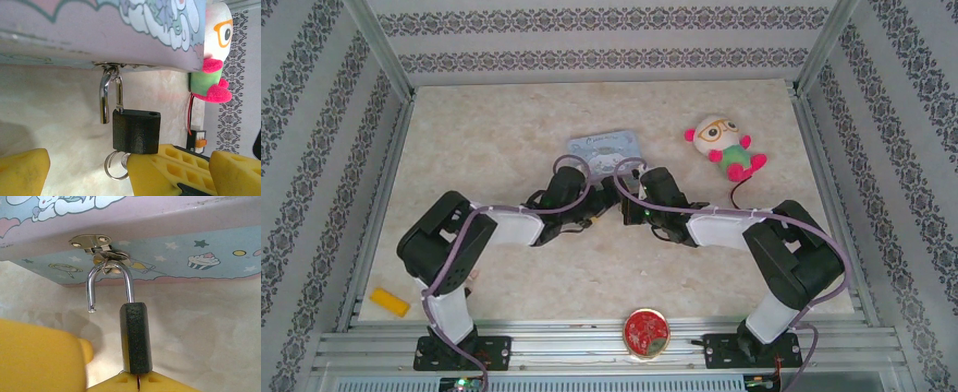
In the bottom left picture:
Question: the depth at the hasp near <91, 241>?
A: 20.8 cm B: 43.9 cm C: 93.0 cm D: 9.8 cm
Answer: D

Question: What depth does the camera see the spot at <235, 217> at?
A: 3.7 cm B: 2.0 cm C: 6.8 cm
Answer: C

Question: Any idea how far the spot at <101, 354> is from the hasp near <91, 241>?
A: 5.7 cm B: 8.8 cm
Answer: B

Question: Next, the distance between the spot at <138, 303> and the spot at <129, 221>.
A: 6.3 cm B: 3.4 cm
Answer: B

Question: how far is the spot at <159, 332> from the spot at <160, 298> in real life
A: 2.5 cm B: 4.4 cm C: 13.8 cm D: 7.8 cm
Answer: A

